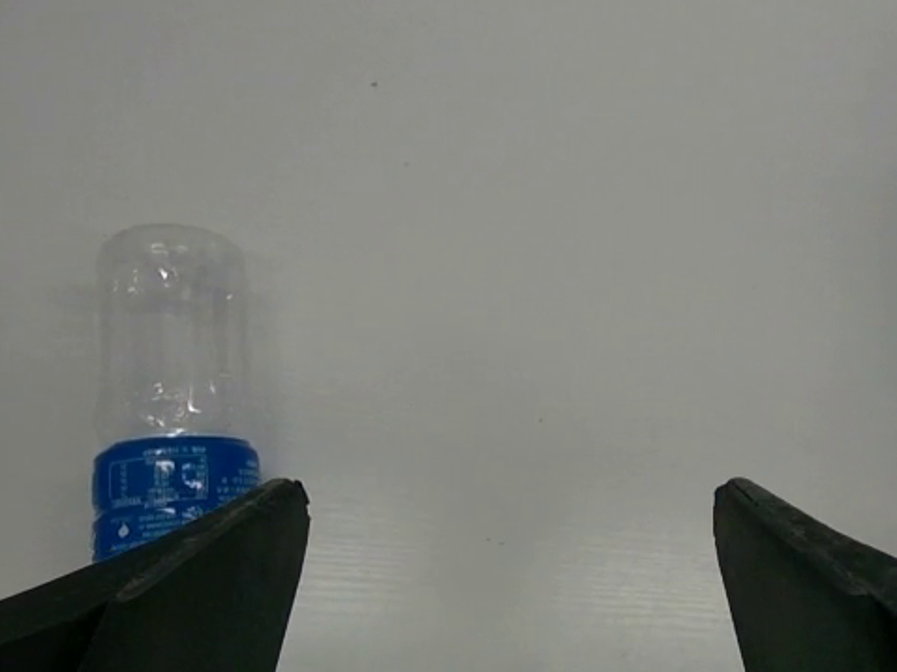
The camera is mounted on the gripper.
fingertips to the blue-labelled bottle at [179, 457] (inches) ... 7.7
